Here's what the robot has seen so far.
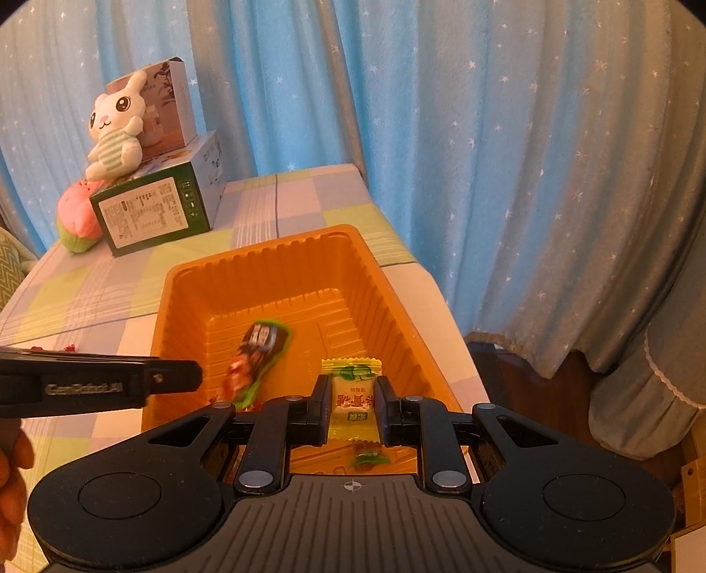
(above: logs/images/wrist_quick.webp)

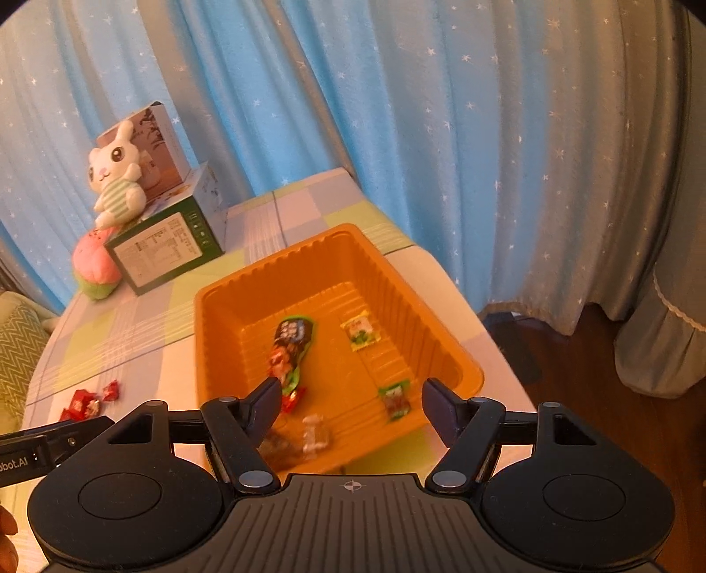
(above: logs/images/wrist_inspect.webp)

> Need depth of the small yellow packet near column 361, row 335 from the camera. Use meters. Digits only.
0.34
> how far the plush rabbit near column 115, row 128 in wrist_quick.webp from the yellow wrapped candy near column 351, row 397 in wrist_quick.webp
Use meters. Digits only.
0.56
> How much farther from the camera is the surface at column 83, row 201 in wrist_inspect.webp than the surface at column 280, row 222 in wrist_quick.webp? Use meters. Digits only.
0.25
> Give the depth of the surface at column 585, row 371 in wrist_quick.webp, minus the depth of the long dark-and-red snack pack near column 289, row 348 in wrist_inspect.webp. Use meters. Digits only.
0.75
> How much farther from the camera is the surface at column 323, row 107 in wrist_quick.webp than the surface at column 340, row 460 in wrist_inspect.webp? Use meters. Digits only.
0.45
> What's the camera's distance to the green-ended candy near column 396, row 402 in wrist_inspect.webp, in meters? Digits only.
0.27
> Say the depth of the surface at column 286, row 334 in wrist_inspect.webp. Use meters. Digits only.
0.35
